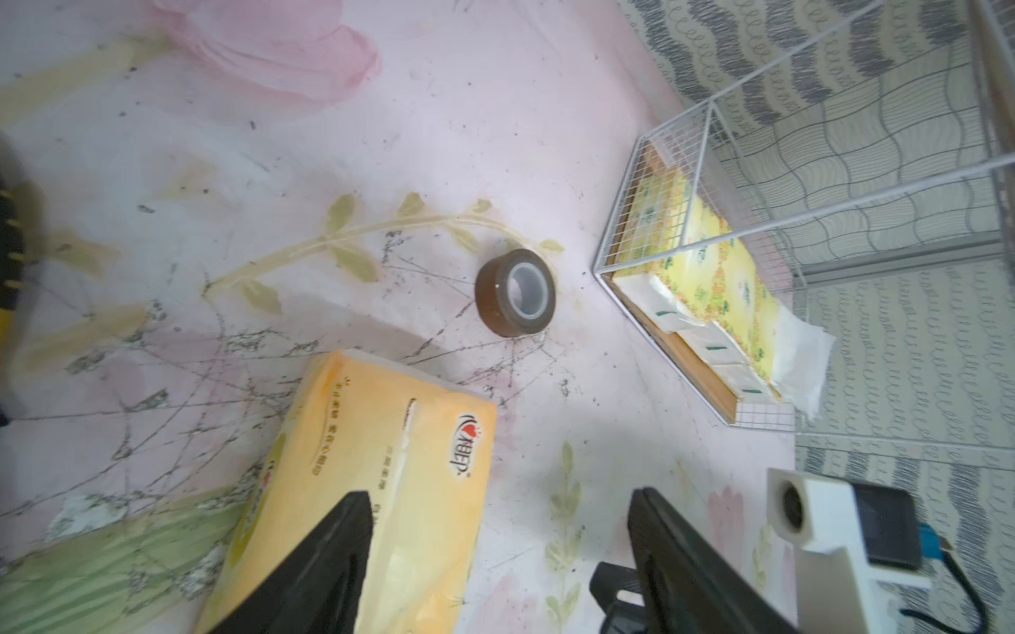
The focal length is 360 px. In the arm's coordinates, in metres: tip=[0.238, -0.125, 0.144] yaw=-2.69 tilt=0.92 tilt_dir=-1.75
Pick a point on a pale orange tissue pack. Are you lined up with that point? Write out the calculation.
Pale orange tissue pack: at (386, 432)
Spot straight below the gripper: (391, 466)
Gap right in the image ~ -0.003 m
Gap up in the image ~ 0.012 m
Image right, in the arm's axes = (cos(yaw), sin(yaw)) = (cos(-2.69), sin(-2.69)) = (-0.900, -0.436)
Image up, in the arm's axes = (-sin(yaw), cos(yaw)) = (0.436, -0.900)
Move = gap right * image right + gap up * image up = -0.003 * (-0.900, -0.436) + 0.012 * (0.436, -0.900) = (0.008, -0.009) m
Target = tip + move = (0.238, -0.125) + (0.008, -0.009) = (0.246, -0.134) m
Distance to move = sqrt(0.008**2 + (-0.009)**2) = 0.012 m
Lined up (within 0.02 m)? 0.012 < 0.02, so yes
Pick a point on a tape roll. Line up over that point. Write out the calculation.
Tape roll: at (516, 291)
Spot straight below the gripper: (391, 466)
Gap right in the image ~ 0.089 m
Gap up in the image ~ 0.094 m
Image right, in the arm's axes = (cos(yaw), sin(yaw)) = (cos(-2.69), sin(-2.69)) = (-0.900, -0.436)
Image up, in the arm's axes = (-sin(yaw), cos(yaw)) = (0.436, -0.900)
Move = gap right * image right + gap up * image up = 0.089 * (-0.900, -0.436) + 0.094 * (0.436, -0.900) = (-0.039, -0.123) m
Target = tip + move = (0.238, -0.125) + (-0.039, -0.123) = (0.199, -0.248) m
Distance to move = sqrt((-0.039)**2 + (-0.123)**2) = 0.129 m
Lined up before the move (within 0.02 m)? 0.129 >= 0.02, so no
